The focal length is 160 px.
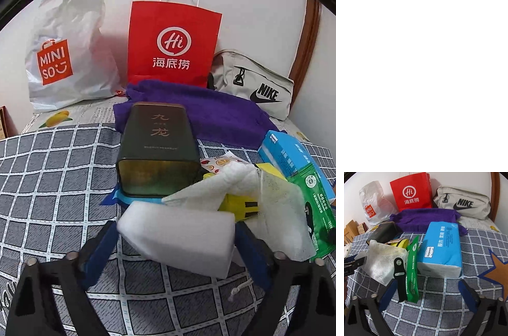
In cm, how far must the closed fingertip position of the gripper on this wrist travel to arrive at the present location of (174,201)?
1.7

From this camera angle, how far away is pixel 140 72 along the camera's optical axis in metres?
0.367

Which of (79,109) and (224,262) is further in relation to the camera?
(79,109)

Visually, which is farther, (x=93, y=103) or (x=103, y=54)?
(x=93, y=103)

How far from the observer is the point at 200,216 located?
0.095 meters

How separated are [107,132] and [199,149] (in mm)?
149

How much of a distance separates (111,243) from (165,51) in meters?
0.422

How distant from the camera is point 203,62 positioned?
35.6 centimetres

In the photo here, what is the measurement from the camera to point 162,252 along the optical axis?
3.74 inches

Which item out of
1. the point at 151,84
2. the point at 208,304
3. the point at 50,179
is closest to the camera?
the point at 208,304

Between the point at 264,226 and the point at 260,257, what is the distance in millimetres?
45

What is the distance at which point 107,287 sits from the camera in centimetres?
10.0

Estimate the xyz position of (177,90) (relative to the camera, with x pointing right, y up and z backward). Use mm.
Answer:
(24, 207, -390)

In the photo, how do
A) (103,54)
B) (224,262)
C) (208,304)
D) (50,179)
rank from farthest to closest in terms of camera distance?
1. (103,54)
2. (50,179)
3. (208,304)
4. (224,262)

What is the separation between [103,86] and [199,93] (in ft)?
0.823

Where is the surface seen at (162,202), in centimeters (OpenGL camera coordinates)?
(-0.5, -3.1, -14.1)

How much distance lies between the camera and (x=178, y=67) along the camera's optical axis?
364 mm

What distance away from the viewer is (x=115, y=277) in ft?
0.354

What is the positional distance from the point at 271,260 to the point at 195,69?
0.448m

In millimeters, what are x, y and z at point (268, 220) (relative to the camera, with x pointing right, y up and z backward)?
(76, -38, -98)

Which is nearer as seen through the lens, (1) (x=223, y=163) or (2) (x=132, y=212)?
(2) (x=132, y=212)

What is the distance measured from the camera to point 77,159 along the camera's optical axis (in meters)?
0.200

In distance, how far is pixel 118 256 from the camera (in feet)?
0.404

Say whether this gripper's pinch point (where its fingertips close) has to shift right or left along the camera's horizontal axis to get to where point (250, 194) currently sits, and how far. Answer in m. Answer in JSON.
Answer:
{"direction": "right", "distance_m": 0.062}

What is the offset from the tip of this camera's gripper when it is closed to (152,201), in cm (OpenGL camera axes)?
(-2.4, 0.6, -5.0)

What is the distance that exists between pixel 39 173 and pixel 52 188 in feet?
0.142

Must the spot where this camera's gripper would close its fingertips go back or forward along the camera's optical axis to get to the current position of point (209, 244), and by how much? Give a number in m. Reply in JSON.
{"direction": "back", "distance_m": 0.045}
